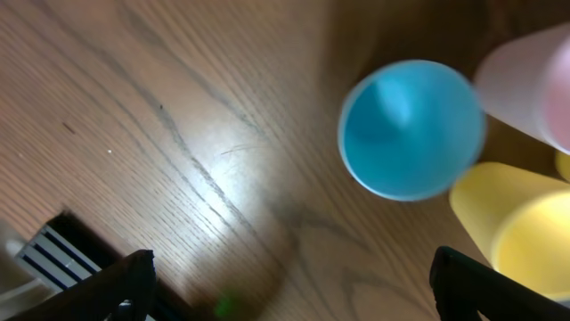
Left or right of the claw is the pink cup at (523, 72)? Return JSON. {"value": "right"}
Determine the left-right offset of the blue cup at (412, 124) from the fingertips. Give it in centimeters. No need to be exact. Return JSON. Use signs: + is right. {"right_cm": 10}
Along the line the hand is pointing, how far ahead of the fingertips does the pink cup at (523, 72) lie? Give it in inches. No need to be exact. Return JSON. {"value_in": 4}
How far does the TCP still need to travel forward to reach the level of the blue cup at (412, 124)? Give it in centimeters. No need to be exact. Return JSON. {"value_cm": 15}
